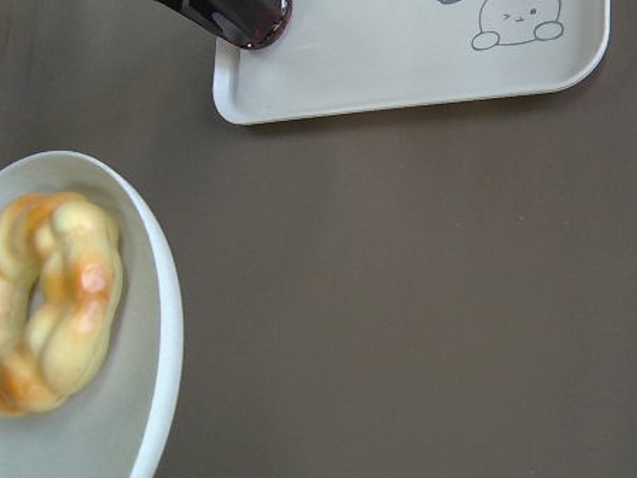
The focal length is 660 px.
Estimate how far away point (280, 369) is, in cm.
47.1
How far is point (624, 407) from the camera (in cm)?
35.4
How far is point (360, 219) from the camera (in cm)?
45.4
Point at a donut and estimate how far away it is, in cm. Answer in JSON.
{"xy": [24, 353], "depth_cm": 30.0}
